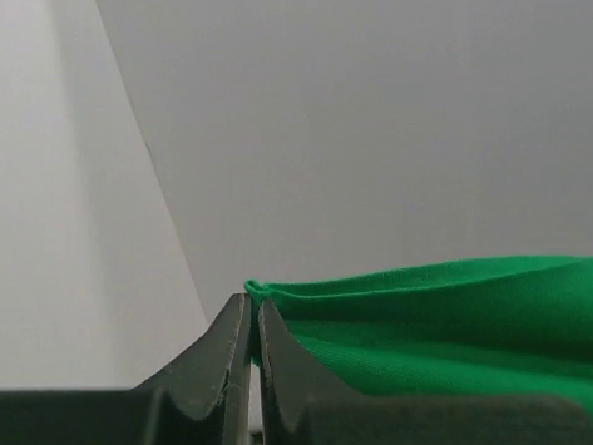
Determine whether point [29, 158] is located at a distance greater than 0.2 m from the camera. -> yep
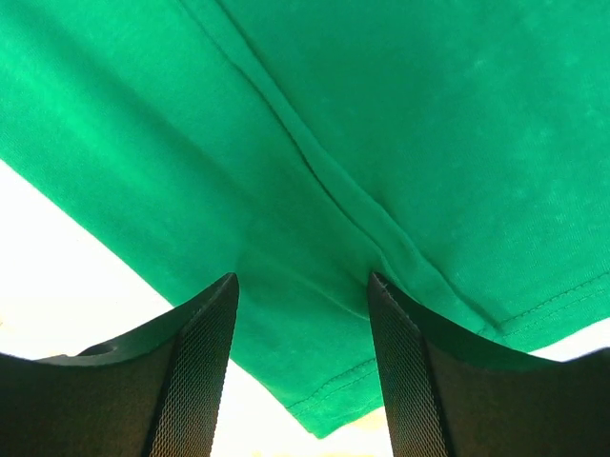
Determine whether point [313, 188] is located at a distance greater than 0.29 m from the camera. -> nope
